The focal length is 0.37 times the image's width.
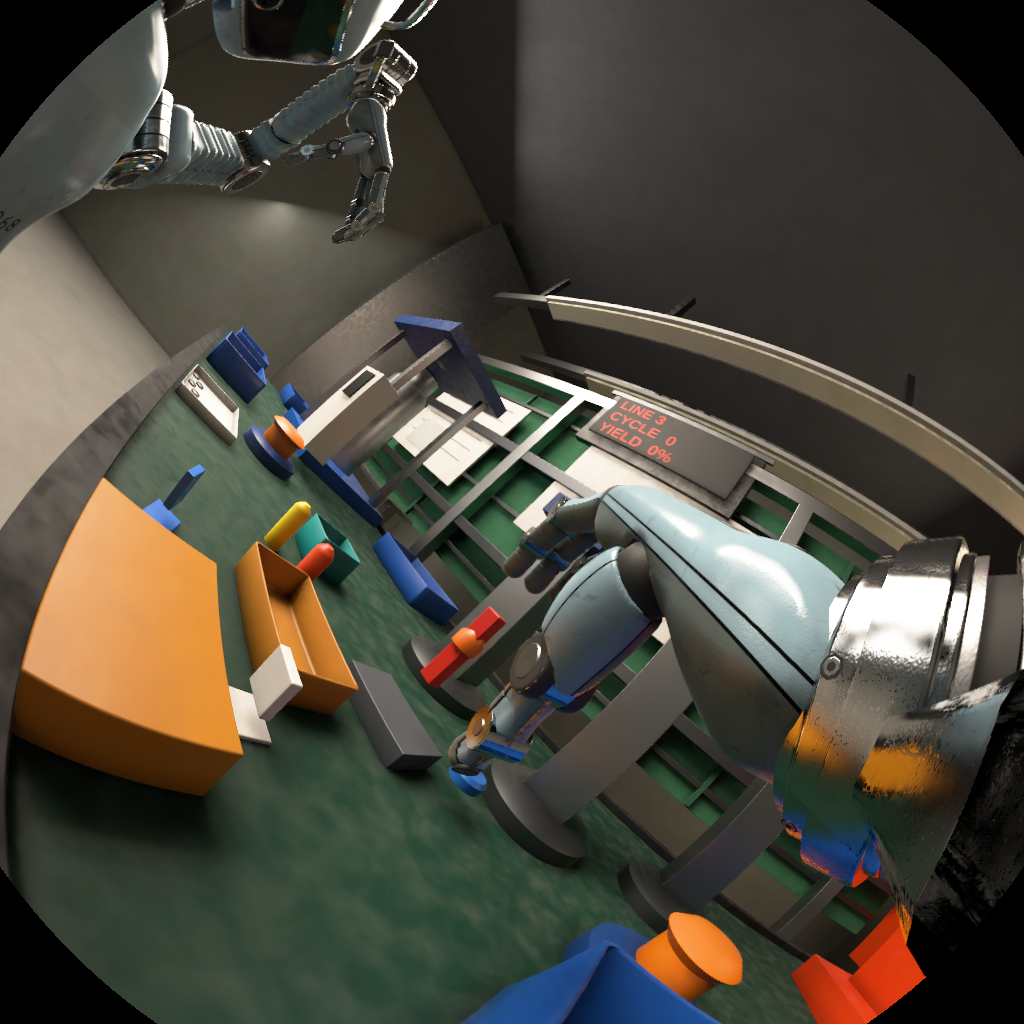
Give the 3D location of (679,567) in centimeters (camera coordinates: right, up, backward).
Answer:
(3.9, -1.3, -8.1)

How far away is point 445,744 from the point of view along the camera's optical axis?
537mm

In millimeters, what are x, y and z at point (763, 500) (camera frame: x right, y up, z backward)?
(3099, 142, -3913)

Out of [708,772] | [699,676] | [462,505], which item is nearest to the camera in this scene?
[699,676]

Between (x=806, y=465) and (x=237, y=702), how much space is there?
324.0cm

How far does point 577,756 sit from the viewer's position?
0.499 metres

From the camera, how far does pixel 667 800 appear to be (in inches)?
101.94

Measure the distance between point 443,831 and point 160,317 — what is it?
4976 millimetres

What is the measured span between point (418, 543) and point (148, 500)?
2.224 meters

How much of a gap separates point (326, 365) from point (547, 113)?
3.638 m

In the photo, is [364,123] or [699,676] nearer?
[699,676]

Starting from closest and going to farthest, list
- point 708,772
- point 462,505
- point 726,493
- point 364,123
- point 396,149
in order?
point 364,123
point 708,772
point 726,493
point 462,505
point 396,149

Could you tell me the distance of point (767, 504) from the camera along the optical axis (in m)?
3.863

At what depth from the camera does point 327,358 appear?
3.595 metres

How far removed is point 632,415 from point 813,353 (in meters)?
2.042

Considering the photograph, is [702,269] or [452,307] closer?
[702,269]

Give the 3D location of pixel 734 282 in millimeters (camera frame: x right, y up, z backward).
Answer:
(2031, 2095, -2558)

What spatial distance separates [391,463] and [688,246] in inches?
139.51

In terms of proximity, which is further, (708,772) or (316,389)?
(316,389)

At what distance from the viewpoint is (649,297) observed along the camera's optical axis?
3.519 metres

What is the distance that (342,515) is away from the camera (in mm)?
1355

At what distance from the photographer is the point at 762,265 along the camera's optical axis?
2.193 metres

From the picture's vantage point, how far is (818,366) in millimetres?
1618
